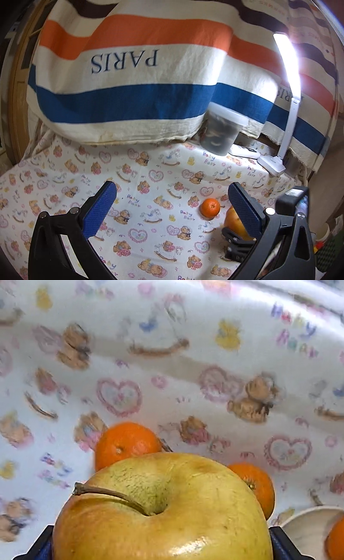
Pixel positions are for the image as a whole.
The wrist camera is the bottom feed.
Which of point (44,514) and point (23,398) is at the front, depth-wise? Of point (23,398) and point (44,514), the one nearer the lens is point (44,514).
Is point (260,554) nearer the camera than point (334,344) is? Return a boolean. true
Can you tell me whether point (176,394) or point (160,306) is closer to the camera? Between point (176,394) and point (160,306), the lens is nearest to point (160,306).
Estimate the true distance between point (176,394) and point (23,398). Point (176,394) and point (23,398) are 14.5 cm apart.
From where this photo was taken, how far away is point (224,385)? From where the picture was taken, point (224,385) is about 17.0 cm away.
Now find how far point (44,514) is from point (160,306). The actual distance between point (160,306) and point (44,514) is close to 15.8 cm.
